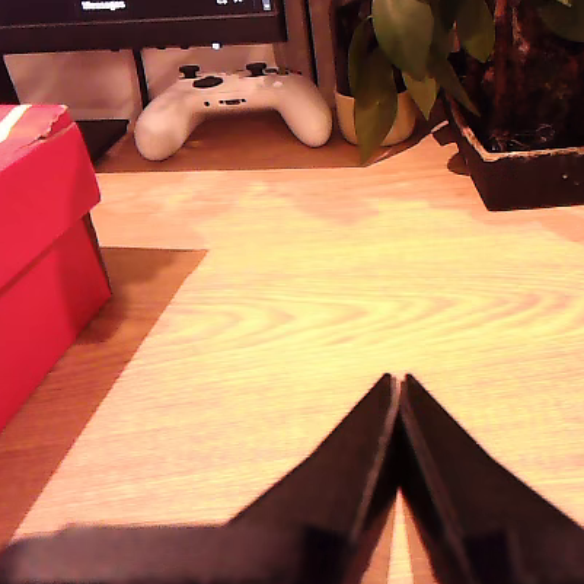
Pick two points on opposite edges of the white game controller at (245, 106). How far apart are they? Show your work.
True size ≈ 14.9 cm
Endpoints: (139, 115), (324, 100)
Size in pixels = √((324 − 139)² + (115 − 100)²) = 186 px
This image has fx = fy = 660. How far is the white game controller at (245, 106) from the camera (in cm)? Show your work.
Distance from the camera = focal length × true size / size in pixels = 660 × 14.9 / 186 = 52.9 cm
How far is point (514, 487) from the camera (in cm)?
8.7
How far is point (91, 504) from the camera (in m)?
0.27
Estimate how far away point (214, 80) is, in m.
0.56
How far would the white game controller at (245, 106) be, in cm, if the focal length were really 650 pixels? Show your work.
Distance from the camera = focal length × true size / size in pixels = 650 × 14.9 / 186 = 52.1 cm
